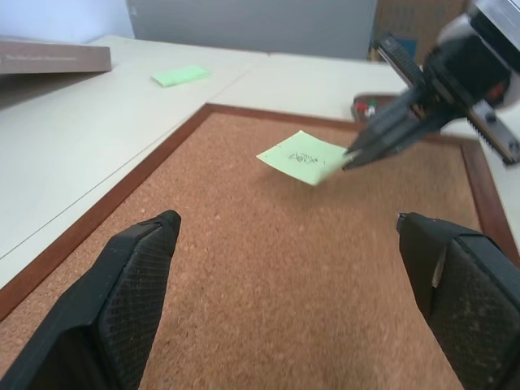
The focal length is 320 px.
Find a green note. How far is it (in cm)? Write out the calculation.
Position in the image: (190, 73)
Endpoints: (156, 81), (206, 70)
Span in pixels = √((206 - 156)² + (81 - 70)²) = 51 px
Real span ≈ 8.2 cm
Distance from the camera = focal length × real span / span in pixels = 320 × 8.2 / 51 = 51.5 cm
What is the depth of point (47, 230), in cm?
24.1
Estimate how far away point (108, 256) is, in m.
0.069
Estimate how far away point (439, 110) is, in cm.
20.0
